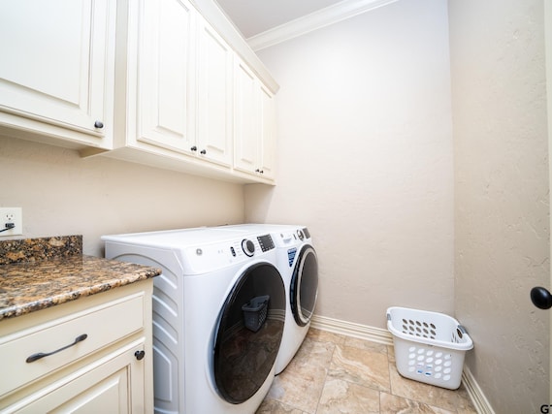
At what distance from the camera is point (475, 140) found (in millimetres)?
1205

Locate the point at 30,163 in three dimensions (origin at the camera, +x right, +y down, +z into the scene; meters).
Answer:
(-1.06, -0.19, 0.93)

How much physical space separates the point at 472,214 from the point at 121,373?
6.06 feet

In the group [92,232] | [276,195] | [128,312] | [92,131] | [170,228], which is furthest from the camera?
[276,195]

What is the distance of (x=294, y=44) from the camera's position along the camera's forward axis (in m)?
2.06

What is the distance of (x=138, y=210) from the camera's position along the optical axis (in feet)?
4.37

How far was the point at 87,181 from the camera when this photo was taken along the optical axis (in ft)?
3.62

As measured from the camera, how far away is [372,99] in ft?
5.81

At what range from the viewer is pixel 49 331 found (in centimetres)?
54

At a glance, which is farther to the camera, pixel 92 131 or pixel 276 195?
pixel 276 195

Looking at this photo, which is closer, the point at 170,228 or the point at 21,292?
the point at 21,292

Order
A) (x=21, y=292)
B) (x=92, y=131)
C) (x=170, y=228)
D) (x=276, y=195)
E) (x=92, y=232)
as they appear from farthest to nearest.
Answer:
(x=276, y=195)
(x=170, y=228)
(x=92, y=232)
(x=92, y=131)
(x=21, y=292)

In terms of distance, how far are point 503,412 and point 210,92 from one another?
7.28 feet

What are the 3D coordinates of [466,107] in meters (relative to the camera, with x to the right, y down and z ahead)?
(1.20, -0.63, 1.31)

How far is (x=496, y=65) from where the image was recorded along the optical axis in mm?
1024

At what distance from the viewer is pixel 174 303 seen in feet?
2.68

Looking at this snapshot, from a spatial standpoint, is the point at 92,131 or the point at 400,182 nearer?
the point at 92,131

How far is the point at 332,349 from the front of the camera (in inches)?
64.6

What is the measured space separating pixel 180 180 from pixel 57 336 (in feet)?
3.90

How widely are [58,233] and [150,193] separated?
1.61 ft

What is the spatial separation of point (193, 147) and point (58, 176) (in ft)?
2.03

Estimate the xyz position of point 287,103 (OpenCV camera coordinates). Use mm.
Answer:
(119, -1031, 2093)

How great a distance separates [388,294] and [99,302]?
6.03 ft
